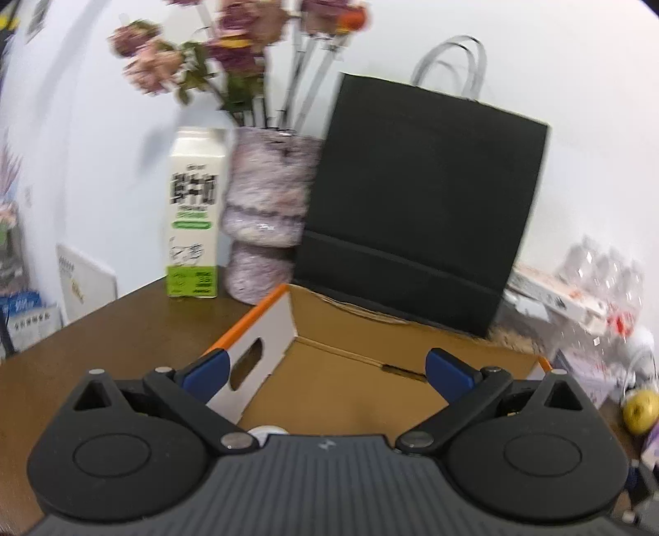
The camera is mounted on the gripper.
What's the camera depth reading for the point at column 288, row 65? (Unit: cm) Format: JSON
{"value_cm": 40.9}
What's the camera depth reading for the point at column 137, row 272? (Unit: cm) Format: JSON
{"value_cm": 64.7}
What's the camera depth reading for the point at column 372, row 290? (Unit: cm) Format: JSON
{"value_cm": 36.2}
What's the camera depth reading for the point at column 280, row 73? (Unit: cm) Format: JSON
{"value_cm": 41.6}
